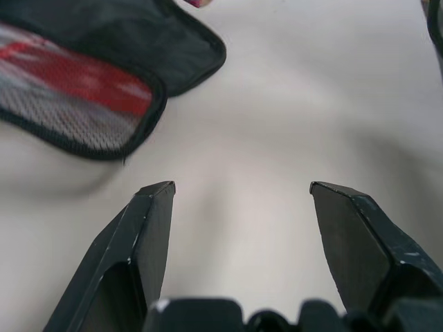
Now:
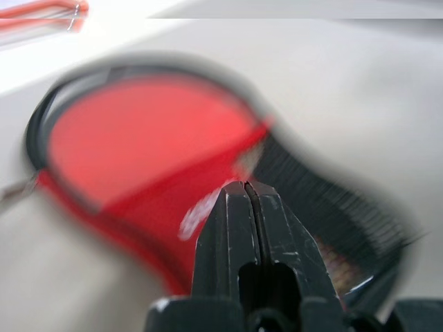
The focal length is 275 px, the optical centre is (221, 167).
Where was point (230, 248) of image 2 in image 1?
on the gripper
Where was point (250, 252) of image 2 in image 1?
on the gripper
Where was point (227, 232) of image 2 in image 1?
on the gripper
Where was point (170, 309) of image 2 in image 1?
on the gripper
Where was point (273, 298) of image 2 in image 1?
on the gripper
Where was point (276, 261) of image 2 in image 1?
on the gripper
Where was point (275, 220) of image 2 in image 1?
on the gripper
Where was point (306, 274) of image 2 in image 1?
on the gripper
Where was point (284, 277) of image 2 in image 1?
on the gripper
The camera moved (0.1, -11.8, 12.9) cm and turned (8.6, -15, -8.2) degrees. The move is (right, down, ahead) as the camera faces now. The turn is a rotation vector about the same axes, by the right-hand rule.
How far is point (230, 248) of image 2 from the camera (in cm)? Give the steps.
In image 1: it moves with the camera, so can't triangulate
Depth by eye ≈ 6.1 cm
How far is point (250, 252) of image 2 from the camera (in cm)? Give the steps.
In image 1: it moves with the camera, so can't triangulate
Depth by eye ≈ 6.1 cm
